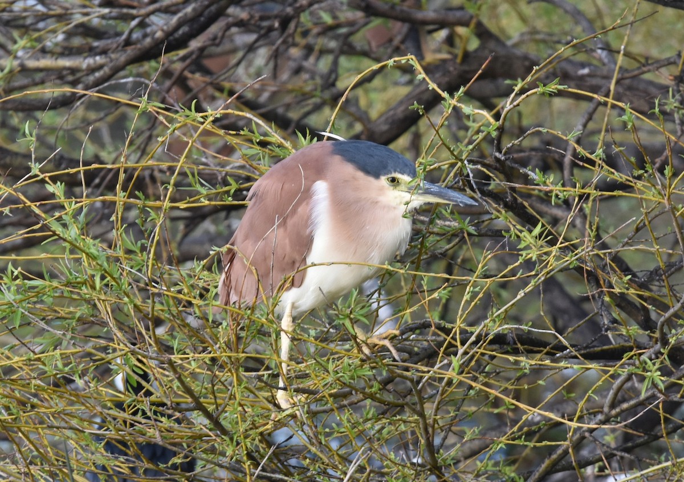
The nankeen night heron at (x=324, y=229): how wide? 16.7 cm.
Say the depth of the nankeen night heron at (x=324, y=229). 136.5 cm.
